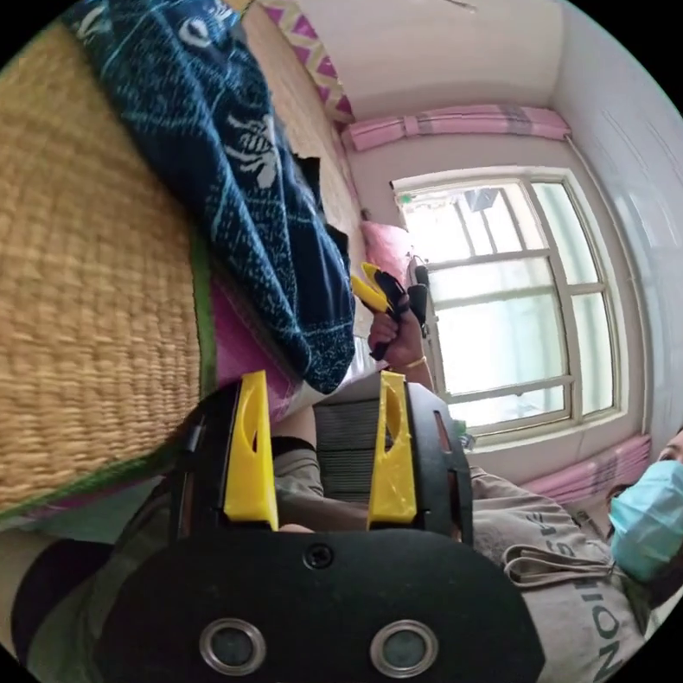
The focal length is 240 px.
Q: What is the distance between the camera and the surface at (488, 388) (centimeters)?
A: 182.2 cm.
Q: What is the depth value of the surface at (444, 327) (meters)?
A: 1.901 m.
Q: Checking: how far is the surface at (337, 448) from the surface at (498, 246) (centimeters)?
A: 215.5 cm.
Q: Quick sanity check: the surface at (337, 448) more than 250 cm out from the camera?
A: No.
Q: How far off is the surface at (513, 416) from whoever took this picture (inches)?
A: 70.3 in.
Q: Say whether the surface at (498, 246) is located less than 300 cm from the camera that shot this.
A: Yes.
